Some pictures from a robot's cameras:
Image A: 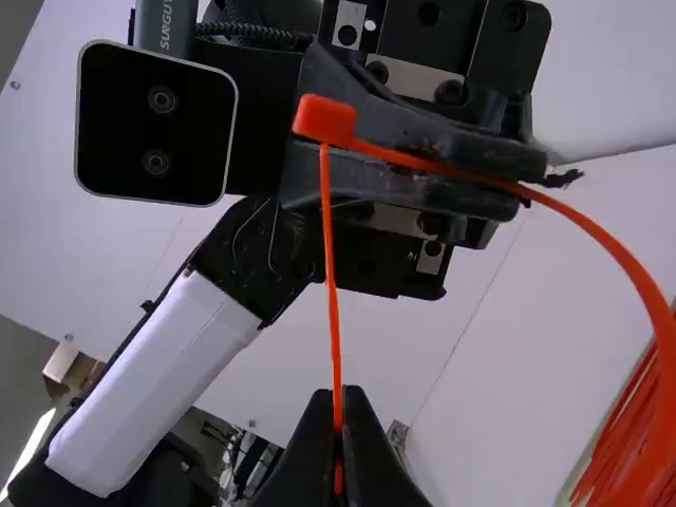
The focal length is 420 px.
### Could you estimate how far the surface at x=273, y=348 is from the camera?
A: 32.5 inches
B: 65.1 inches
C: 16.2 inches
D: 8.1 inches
A: 32.5 inches

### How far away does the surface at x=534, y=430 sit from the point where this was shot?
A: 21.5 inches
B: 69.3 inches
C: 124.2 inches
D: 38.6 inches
A: 21.5 inches

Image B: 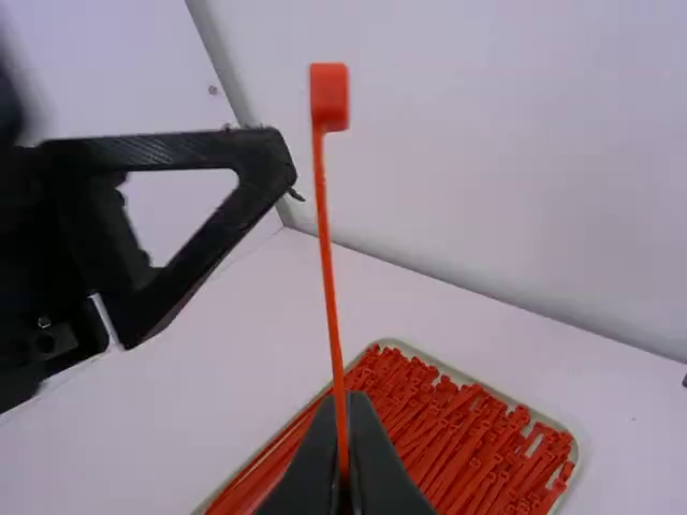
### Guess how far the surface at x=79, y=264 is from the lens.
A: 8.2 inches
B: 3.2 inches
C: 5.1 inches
C: 5.1 inches

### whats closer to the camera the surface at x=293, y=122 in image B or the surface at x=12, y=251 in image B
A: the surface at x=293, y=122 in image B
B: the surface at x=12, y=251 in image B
B: the surface at x=12, y=251 in image B

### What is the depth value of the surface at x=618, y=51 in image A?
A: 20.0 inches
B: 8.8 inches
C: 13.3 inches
A: 20.0 inches

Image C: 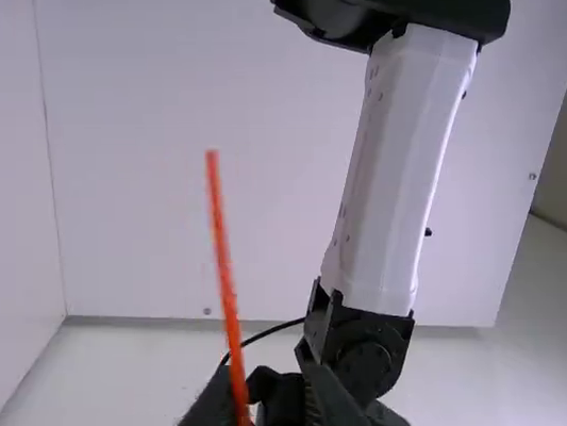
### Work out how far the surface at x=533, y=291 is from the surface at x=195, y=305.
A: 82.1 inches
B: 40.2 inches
B: 40.2 inches

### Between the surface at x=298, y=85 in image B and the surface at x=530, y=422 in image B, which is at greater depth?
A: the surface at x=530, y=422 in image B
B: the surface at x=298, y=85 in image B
B: the surface at x=298, y=85 in image B

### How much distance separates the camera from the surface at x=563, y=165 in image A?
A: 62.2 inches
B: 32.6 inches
B: 32.6 inches

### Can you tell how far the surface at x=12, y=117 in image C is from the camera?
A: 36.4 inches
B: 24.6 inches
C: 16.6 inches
B: 24.6 inches

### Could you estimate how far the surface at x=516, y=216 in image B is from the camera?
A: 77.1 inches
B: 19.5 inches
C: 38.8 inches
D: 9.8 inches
B: 19.5 inches

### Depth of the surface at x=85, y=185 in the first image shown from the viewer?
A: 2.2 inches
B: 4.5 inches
B: 4.5 inches

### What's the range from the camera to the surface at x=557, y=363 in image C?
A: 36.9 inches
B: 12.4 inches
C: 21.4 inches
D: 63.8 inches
A: 36.9 inches

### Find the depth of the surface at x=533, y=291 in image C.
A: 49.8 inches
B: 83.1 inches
A: 49.8 inches

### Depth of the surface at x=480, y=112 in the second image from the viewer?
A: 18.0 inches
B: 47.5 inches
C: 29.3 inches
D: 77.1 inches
A: 18.0 inches

